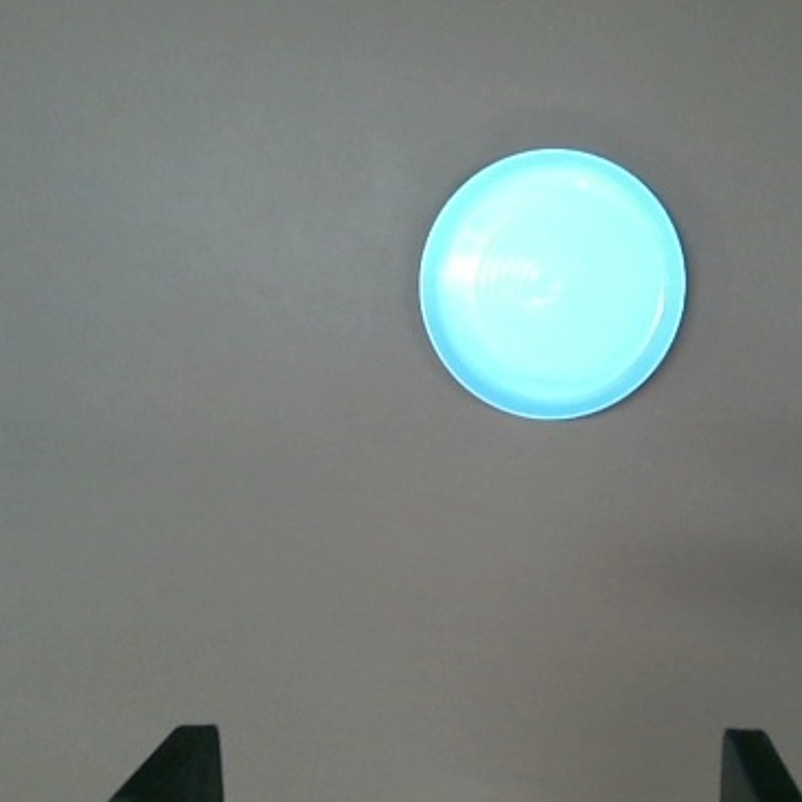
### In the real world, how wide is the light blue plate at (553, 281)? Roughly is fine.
Approximately 184 mm.

